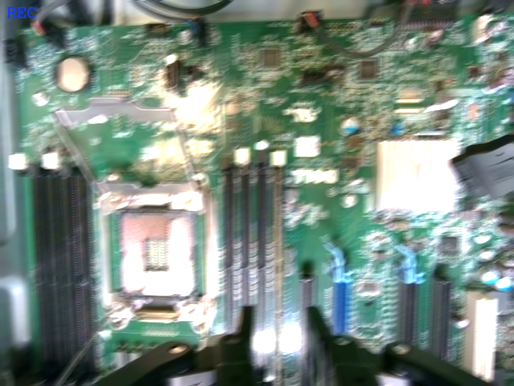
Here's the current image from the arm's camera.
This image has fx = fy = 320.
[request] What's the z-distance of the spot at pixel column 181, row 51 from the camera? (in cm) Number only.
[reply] 19
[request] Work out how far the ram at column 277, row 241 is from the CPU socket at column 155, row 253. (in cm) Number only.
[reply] 8
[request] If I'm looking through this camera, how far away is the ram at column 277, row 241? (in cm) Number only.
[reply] 20
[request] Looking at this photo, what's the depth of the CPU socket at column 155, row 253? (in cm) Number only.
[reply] 20
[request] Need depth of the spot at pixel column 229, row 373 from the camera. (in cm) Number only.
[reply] 8
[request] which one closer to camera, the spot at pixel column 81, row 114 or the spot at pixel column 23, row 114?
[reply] spot at pixel column 81, row 114
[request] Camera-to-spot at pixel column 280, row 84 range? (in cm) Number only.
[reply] 19
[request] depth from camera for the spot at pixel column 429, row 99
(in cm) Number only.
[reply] 19
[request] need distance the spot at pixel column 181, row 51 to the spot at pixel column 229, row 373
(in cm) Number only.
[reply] 18
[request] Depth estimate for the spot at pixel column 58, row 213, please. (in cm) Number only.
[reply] 20
